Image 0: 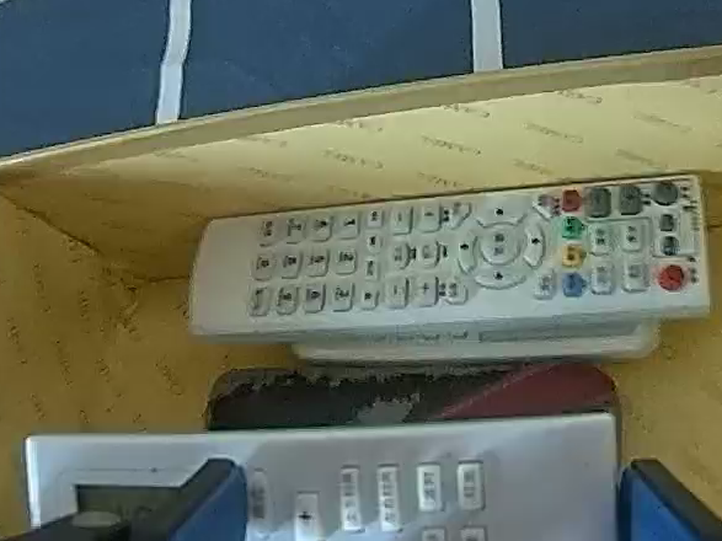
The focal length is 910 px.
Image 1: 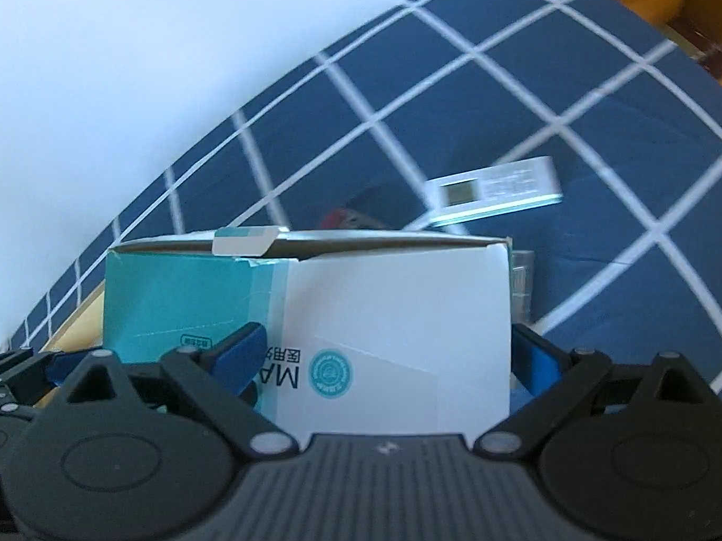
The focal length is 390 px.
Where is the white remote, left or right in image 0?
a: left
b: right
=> b
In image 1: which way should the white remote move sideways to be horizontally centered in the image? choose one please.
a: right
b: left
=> b
